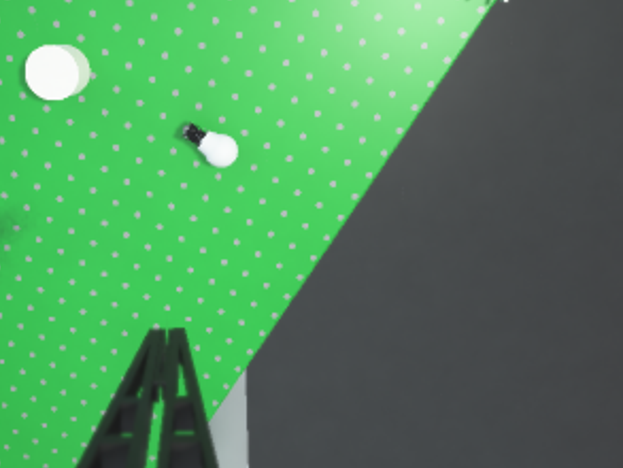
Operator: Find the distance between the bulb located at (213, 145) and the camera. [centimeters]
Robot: roughly 36.0 cm
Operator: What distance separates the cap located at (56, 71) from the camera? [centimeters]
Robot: roughly 32.0 cm
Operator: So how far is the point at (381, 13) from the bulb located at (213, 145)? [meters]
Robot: roughly 0.141 m
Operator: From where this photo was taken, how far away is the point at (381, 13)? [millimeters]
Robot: roughly 366 mm
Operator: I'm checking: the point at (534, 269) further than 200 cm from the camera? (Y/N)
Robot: N
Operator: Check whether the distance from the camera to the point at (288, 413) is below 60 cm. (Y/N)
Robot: N
